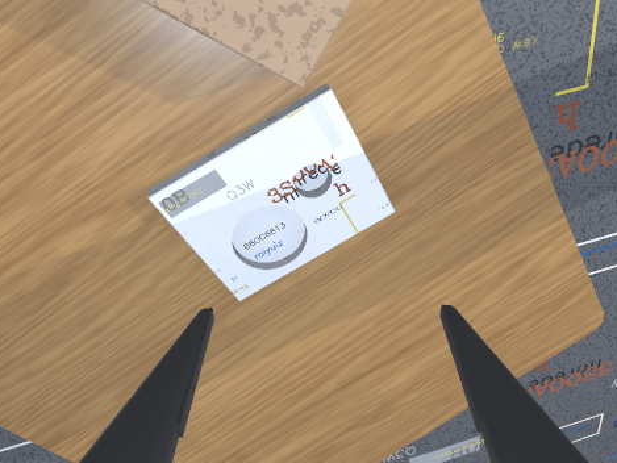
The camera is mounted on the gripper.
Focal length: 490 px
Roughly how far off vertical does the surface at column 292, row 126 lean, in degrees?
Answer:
90
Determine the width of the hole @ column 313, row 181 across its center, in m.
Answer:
0.016
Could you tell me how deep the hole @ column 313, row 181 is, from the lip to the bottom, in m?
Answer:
0.007
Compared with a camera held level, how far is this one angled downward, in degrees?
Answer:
56
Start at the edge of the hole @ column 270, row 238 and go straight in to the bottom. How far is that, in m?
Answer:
0.005
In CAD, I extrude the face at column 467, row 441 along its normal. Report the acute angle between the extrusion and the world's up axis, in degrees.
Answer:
0
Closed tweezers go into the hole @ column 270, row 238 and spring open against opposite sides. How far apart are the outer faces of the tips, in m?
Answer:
0.033
